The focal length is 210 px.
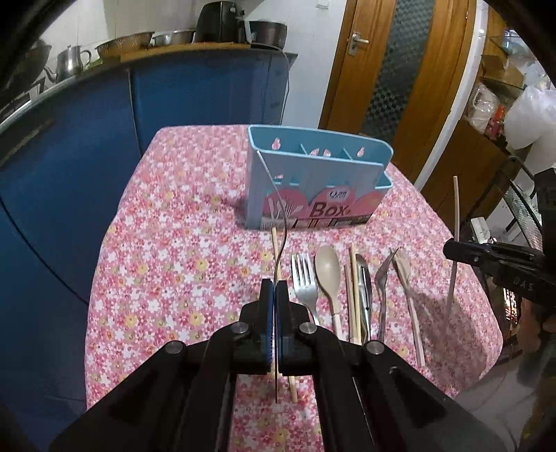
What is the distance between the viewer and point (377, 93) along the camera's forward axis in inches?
42.64

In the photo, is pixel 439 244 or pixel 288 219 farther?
pixel 439 244

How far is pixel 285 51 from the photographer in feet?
3.583

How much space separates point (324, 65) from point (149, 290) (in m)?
1.565

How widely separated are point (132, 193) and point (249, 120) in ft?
3.064

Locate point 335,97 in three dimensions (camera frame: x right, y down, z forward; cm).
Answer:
(39.0, -90.7, 119.7)

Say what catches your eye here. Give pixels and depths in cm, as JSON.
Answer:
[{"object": "flowery tablecloth", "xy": [180, 264], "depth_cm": 21.1}]

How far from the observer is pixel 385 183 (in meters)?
0.271

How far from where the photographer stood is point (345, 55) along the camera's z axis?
95.7cm

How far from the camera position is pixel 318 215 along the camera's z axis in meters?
0.260

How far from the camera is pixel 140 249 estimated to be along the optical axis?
0.693ft

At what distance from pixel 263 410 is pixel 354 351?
0.415ft

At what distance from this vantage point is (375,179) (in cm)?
22.8

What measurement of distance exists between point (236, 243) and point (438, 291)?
28.1cm

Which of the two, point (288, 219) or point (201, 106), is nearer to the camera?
point (288, 219)

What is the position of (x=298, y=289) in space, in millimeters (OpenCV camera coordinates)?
(22, 58, 213)

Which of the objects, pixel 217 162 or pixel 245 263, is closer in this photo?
pixel 245 263

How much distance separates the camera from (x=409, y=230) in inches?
11.86
